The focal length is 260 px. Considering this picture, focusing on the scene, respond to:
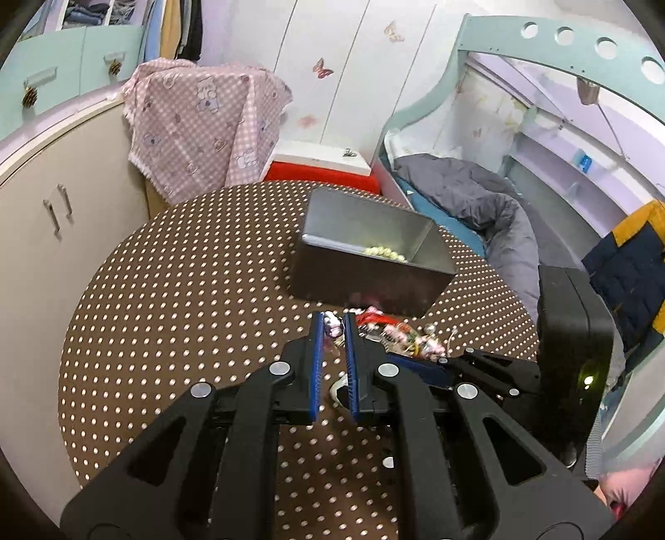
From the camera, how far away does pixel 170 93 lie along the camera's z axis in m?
0.60

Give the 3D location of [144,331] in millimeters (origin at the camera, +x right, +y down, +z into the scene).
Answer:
(-152, 59, 158)

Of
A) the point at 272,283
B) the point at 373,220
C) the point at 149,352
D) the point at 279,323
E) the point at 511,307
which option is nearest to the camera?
the point at 149,352

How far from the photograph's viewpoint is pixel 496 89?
1273mm

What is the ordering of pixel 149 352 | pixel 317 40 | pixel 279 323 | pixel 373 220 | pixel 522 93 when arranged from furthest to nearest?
pixel 522 93 > pixel 317 40 > pixel 373 220 > pixel 279 323 > pixel 149 352

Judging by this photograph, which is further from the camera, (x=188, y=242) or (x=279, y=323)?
(x=188, y=242)

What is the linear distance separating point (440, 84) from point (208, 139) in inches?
55.74

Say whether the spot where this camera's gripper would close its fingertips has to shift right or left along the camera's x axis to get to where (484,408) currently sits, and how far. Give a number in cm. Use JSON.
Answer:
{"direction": "right", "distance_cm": 4.1}

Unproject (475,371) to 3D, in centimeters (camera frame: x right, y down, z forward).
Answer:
(9.5, 7.7, 14.3)

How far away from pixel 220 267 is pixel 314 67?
1446 mm

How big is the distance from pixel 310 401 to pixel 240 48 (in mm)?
1609

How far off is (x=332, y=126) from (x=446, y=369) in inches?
61.91

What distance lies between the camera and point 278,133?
1206mm

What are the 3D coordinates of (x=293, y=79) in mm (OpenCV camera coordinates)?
(-235, -1019, 1212)

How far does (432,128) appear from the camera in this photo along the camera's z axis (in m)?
1.50

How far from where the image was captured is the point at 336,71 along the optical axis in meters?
1.21

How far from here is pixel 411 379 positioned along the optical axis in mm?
70

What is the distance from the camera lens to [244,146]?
2.444 feet

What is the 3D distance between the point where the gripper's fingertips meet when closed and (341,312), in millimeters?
103

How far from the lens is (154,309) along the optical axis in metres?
0.17

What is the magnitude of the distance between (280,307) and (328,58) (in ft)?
4.91

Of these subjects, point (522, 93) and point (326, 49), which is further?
point (522, 93)

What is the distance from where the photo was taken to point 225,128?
72.4 centimetres

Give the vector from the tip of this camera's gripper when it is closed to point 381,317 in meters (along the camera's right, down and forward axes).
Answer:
(0.044, 0.020, 0.099)

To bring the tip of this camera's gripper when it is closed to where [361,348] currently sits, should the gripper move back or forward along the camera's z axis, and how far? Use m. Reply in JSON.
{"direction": "back", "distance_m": 0.040}

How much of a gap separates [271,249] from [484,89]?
1903 millimetres

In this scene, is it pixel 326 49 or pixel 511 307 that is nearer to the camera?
pixel 511 307
